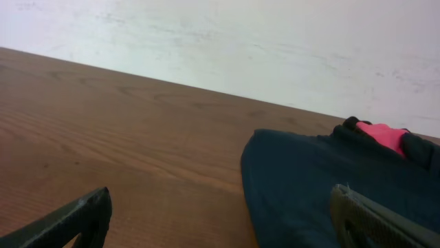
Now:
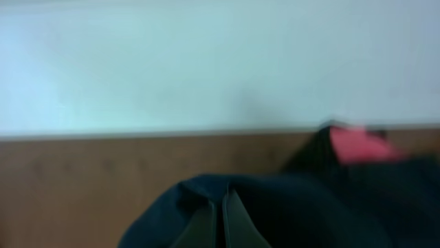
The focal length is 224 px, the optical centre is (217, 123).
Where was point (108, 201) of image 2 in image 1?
[113, 106]
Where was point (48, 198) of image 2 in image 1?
[52, 90]
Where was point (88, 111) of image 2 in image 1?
[124, 35]
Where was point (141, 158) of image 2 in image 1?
[157, 91]
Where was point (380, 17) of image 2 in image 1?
out of view
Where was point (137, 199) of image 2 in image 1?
[144, 112]
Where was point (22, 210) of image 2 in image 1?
[21, 91]
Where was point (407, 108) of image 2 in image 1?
[433, 108]
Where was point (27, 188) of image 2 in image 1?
[34, 80]
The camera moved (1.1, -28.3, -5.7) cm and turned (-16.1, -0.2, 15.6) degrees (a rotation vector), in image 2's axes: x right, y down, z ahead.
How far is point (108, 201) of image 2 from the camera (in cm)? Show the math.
Same point in image 1: (113, 106)
Lens distortion: small
Without the rotation = (113, 106) rotated by (16.1, 0.2, -15.6) degrees = (100, 71)
Shift in y = 71 - 201 = -130 px
Pixels from centre = 71 - 123 = -52 px
Depth = (focal length * move down - pixels from centre * move ahead) / shift = (224 * (-28.3) - (-52) * (-5.7)) / (-130) = (-6339.2 - 296.4) / (-130) = -6635.6 / (-130) = 51.0 cm
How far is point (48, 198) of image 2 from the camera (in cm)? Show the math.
Same point in image 1: (52, 90)
Lens distortion: small
Without the rotation = (52, 90) rotated by (16.1, 0.2, -15.6) degrees = (33, 72)
Shift in y = 72 - 198 = -126 px
Pixels from centre = 72 - 123 = -51 px
Depth = (focal length * move down - pixels from centre * move ahead) / shift = (224 * (-28.3) - (-51) * (-5.7)) / (-126) = (-6339.2 - 290.7) / (-126) = -6629.9 / (-126) = 52.6 cm
